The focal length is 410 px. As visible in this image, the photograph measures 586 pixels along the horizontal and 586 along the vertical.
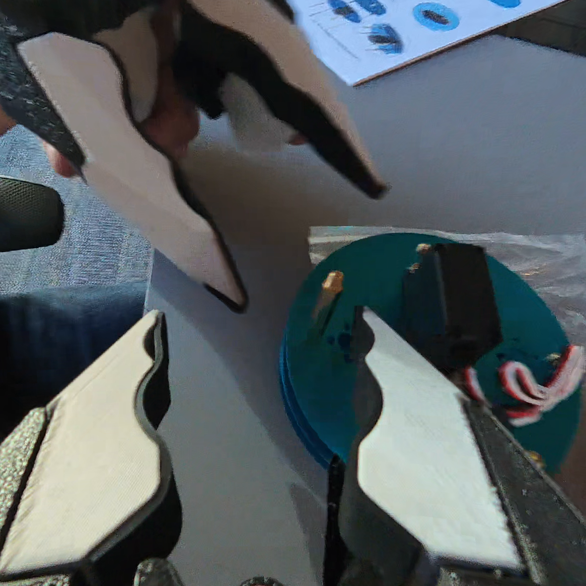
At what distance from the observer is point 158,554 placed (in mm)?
66

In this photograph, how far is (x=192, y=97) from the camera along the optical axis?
19.5 centimetres

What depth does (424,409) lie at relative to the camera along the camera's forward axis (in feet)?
0.289

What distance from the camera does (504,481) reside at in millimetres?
71

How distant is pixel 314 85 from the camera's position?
0.156m

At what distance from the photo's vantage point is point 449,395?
0.305 ft

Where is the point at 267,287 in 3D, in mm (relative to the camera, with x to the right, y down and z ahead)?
(-15, 0, 225)

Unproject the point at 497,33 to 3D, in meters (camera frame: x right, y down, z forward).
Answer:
(0.171, -0.212, 0.395)

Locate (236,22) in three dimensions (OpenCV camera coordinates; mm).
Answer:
(-20, -90, 154)

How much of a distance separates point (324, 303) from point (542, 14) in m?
0.413

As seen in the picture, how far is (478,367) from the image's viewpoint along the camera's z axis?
15.7 cm

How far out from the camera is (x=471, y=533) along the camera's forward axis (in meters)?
0.061

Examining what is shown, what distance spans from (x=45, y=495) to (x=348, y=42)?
0.381m

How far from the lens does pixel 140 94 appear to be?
0.575ft
